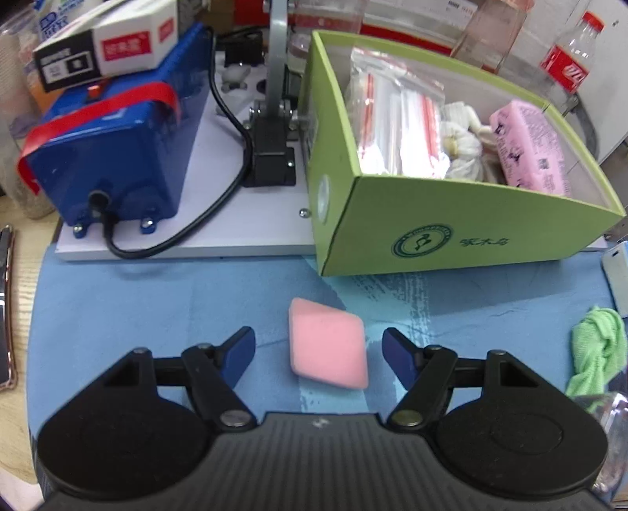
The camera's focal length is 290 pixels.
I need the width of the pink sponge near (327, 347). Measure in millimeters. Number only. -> 43
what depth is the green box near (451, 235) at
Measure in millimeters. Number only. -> 150
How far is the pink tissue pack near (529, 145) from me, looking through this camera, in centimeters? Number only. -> 16.9
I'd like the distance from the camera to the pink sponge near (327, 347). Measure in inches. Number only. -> 6.2
